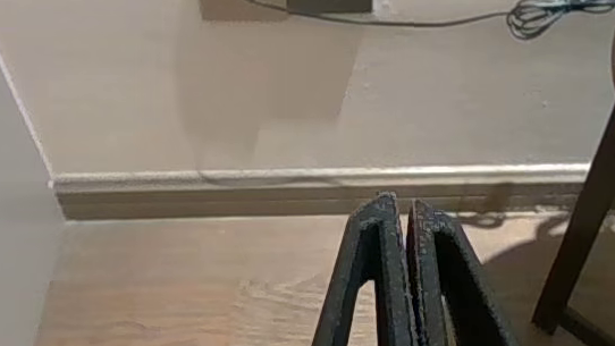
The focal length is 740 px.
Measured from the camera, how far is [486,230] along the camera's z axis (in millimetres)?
891

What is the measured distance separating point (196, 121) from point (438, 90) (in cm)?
26.3

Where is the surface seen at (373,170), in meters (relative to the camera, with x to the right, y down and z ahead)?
(0.080, -0.002, 0.877)

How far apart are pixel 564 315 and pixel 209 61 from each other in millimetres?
457

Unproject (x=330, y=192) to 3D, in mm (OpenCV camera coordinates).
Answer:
(29, 24, 892)

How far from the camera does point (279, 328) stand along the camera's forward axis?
0.808 meters

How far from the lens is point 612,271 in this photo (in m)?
0.862

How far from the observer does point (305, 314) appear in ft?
2.712

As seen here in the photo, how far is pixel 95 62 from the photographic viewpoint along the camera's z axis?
30.05 inches

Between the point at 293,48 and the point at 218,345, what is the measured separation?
32.3 cm

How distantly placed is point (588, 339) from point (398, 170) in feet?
0.939

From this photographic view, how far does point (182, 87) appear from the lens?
2.584ft

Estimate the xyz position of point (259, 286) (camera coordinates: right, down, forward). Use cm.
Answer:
(-5.4, 13.1, 84.7)

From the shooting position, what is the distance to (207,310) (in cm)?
82.4

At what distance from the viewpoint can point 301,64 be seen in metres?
0.764

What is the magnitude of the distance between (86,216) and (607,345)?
62.1 centimetres

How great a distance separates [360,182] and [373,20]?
8.75 inches

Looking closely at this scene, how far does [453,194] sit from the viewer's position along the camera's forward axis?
891 millimetres
